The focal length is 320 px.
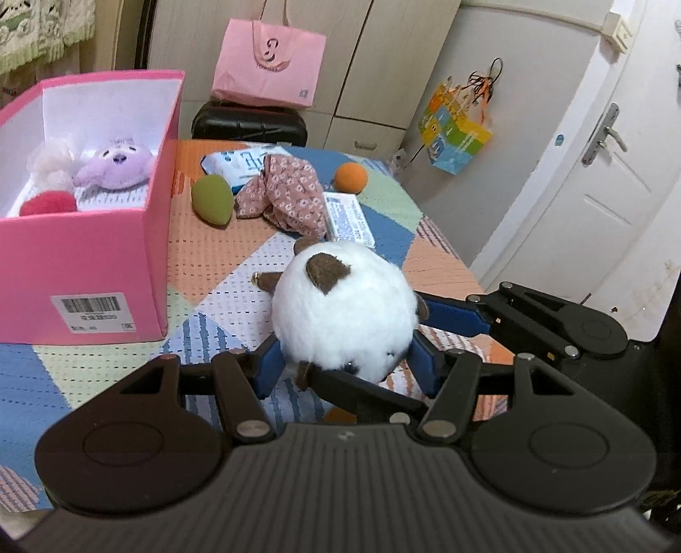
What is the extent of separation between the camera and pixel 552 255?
0.973m

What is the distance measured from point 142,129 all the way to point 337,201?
26.0cm

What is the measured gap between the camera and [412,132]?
124.4cm

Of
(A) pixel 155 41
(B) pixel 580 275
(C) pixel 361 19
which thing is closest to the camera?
(A) pixel 155 41

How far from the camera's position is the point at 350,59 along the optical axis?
958mm

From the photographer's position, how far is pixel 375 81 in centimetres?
104.8

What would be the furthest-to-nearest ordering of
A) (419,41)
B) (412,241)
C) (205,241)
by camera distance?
(419,41) > (412,241) > (205,241)

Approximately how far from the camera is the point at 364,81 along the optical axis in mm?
1038

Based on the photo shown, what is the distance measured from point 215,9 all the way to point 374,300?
1041mm

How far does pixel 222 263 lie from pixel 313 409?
141 millimetres

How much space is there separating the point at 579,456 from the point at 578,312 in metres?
0.127

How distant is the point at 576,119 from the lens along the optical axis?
60.1cm

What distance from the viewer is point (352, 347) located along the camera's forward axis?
0.122m

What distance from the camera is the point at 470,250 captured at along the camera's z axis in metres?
0.942

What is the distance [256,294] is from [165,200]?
4.08 inches

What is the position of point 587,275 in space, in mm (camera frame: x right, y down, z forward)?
(1113, 59, 1137)

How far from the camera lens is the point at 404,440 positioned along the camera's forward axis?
0.181ft

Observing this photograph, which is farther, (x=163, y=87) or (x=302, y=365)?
(x=163, y=87)

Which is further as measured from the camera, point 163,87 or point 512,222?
point 512,222

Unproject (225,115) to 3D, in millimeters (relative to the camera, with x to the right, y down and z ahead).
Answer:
(-341, -427, 805)

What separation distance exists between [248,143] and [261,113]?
0.524 metres

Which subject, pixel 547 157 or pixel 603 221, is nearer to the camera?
pixel 547 157

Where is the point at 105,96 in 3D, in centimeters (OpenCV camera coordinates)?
(-28.0, -19.5, 25.5)
